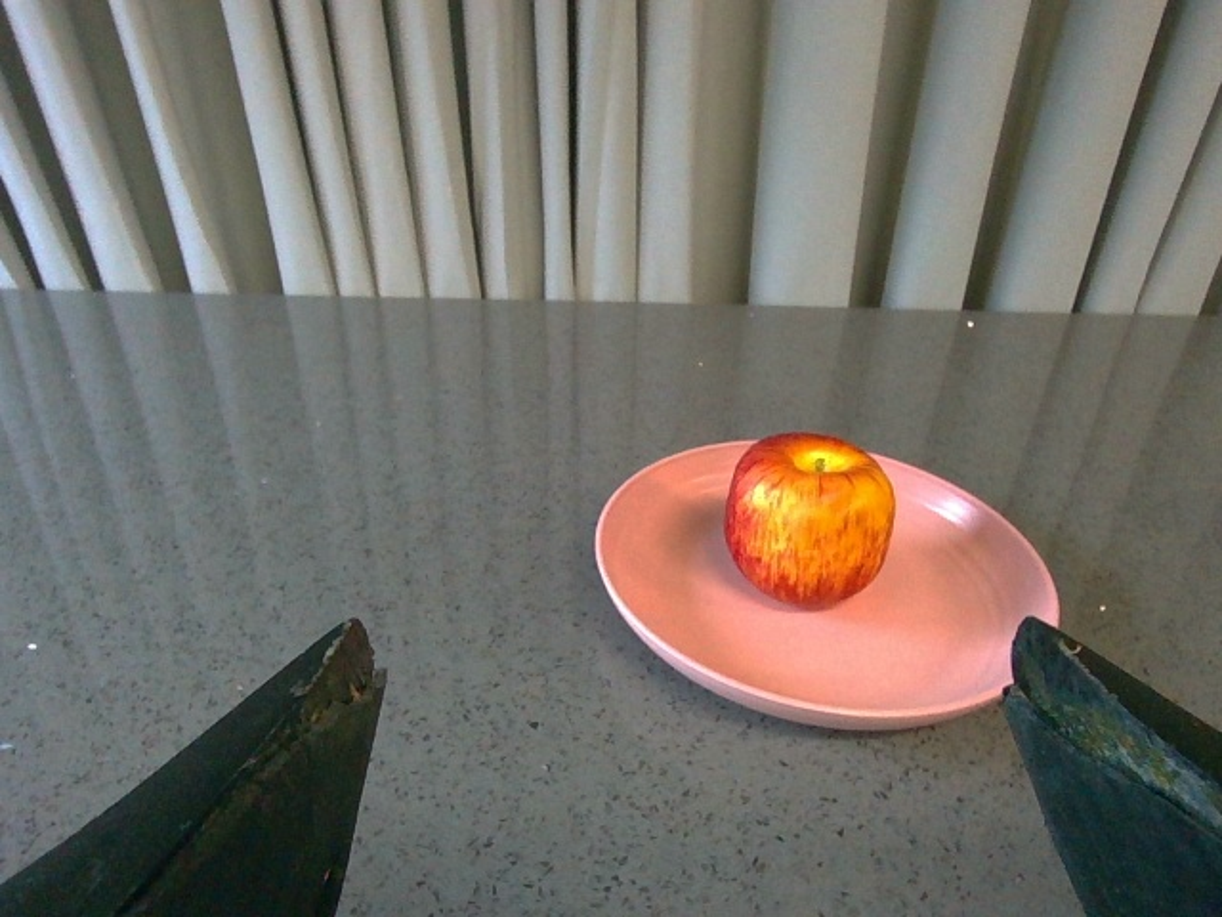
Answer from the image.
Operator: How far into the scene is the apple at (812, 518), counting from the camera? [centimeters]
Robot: 30.1 cm
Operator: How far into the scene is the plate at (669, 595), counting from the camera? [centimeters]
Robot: 34.0 cm
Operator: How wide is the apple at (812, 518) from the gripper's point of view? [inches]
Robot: 2.6 in
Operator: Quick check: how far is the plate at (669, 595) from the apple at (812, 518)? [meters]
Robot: 0.076 m
